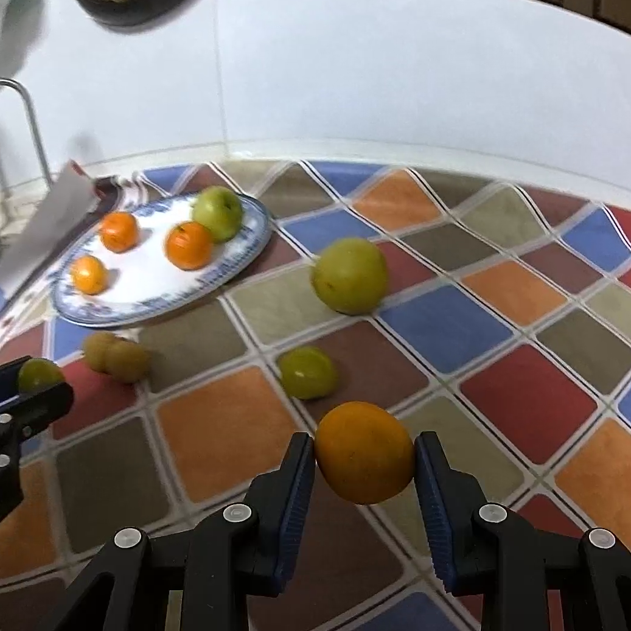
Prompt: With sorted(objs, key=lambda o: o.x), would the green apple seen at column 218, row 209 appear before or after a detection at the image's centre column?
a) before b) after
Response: a)

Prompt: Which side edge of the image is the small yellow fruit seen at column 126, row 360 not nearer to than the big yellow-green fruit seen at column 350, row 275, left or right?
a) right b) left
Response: a)

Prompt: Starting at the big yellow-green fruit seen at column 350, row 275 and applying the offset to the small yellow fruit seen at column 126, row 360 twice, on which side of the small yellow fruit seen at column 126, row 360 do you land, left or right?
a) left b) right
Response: a)

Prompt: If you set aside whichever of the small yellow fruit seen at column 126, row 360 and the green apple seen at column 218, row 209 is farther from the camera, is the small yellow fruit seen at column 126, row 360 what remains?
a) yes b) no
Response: a)

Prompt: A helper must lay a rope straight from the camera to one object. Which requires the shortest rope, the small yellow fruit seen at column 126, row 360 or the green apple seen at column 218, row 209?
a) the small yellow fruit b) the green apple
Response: a)

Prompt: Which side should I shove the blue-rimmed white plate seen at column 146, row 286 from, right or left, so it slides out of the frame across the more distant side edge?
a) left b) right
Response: a)

